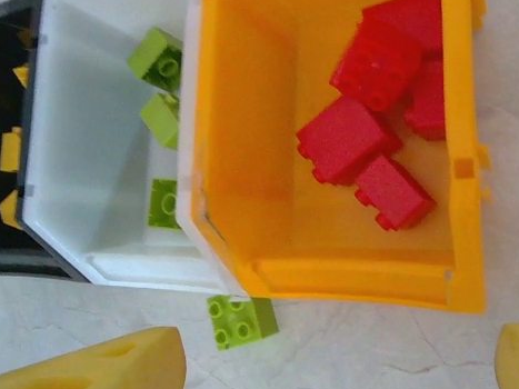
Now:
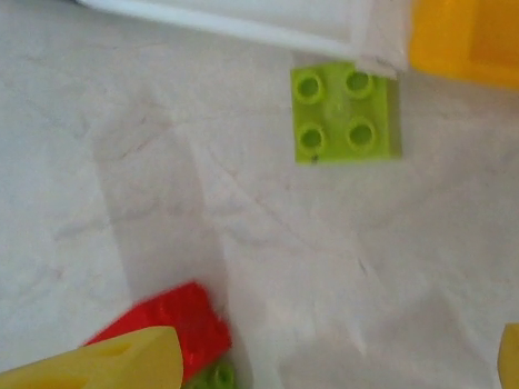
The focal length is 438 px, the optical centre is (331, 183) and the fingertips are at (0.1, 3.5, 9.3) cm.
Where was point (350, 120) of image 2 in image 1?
[237, 323]
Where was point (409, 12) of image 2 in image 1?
[235, 278]
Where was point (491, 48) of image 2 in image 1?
[279, 286]
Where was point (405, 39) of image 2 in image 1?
[240, 287]
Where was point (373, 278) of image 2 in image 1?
out of view
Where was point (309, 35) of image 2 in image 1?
[204, 287]
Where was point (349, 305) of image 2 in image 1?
out of view
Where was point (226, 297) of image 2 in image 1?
out of view
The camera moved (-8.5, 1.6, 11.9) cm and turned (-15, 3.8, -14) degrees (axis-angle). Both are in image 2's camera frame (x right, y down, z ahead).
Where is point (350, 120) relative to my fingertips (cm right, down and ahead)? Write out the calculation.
Match in image 1: (237, 323)
Lens distortion: small
Without the rotation = (237, 323) rotated by (15, -3.8, 14) degrees = (194, 177)
Shift in x = 194 − 350 = -156 px
Pixels from centre = 194 − 331 = -137 px
Depth = (focal length × move right − pixels from centre × move ahead) / shift = (438 × (-8.5) − (-137) × 11.9) / (-156) = (-3723 − (-1630.3)) / (-156) = -2092.7 / (-156) = 13.4 cm
Right of the camera = (x − centre x) × depth / focal length = (350 − 331) × 13.4 / 438 = 0.6 cm
Down from the camera = (y − centre y) × depth / focal length = (120 − 183) × 13.4 / 438 = -1.9 cm
Offset = (right, down, depth) − fingertips = (0.6, -1.9, 13.4) − (0.1, 3.5, 9.3) = (0.5, -5.4, 4.1) cm
Between the fingers? no
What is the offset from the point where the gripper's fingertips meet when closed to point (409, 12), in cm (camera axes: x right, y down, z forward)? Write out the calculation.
Match in image 1: (235, 278)
Lens distortion: small
Without the rotation = (235, 278) rotated by (15, -3.8, 14) degrees = (200, 134)
Shift in x = 200 − 409 = -209 px
Pixels from centre = 200 − 331 = -131 px
Depth = (focal length × move right − pixels from centre × move ahead) / shift = (438 × (-8.5) − (-131) × 11.9) / (-209) = (-3723 − (-1558.9)) / (-209) = -2164.1 / (-209) = 10.4 cm
Right of the camera = (x − centre x) × depth / focal length = (409 − 331) × 10.4 / 438 = 1.9 cm
Down from the camera = (y − centre y) × depth / focal length = (12 − 183) × 10.4 / 438 = -4.1 cm
Offset = (right, down, depth) − fingertips = (1.9, -4.1, 10.4) − (0.1, 3.5, 9.3) = (1.8, -7.6, 1.1) cm
Between the fingers? no
